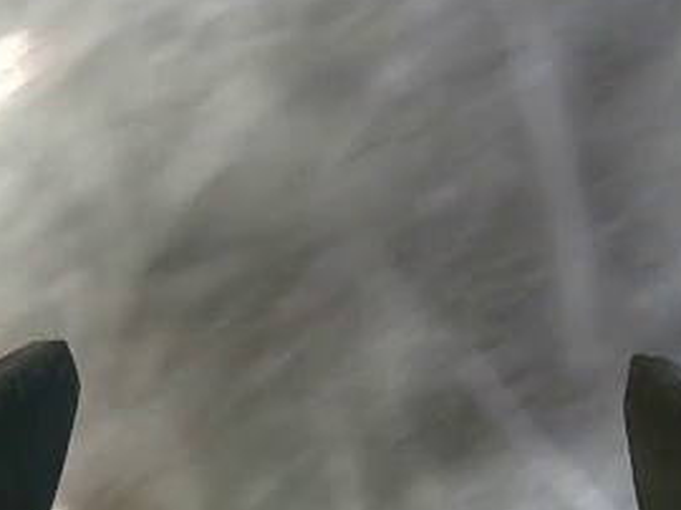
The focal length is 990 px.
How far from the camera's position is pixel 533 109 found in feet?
0.577

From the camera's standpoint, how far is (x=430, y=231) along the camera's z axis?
0.582 ft

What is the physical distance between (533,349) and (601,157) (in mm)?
38

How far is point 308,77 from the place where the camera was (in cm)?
17.0

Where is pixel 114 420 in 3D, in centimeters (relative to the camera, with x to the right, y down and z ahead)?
(-4.0, 2.9, 17.7)

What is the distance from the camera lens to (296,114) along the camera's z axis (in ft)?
0.562

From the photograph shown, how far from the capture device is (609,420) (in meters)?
0.188

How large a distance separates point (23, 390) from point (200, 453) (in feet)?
0.176

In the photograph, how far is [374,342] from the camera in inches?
7.07

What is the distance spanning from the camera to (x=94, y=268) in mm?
172

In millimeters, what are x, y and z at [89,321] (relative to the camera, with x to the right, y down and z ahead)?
(-43, 12, 173)

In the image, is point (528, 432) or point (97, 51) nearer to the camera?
point (97, 51)

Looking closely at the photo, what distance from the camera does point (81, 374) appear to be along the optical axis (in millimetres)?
175

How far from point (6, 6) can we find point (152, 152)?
0.108ft

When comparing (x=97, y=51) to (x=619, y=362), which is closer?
(x=97, y=51)

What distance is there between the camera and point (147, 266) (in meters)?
0.173

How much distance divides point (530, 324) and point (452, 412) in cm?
2.2

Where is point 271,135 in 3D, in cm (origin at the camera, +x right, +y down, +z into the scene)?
(-1.2, -2.1, 17.1)

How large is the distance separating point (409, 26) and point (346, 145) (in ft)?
0.076

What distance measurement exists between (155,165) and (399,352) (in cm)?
5.5
